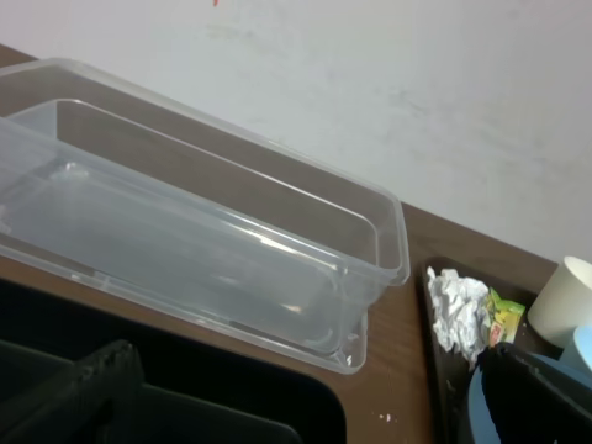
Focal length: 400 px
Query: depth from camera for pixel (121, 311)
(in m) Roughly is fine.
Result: 0.29 metres from the camera.
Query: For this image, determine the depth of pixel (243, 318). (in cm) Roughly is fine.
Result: Approximately 31 centimetres.
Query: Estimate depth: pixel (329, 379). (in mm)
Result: Looks like 298 millimetres.
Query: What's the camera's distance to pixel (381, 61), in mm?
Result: Its depth is about 541 millimetres.
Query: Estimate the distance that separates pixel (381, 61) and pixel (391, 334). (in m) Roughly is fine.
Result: They're about 0.37 metres apart.
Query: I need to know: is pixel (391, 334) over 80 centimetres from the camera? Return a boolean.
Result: false
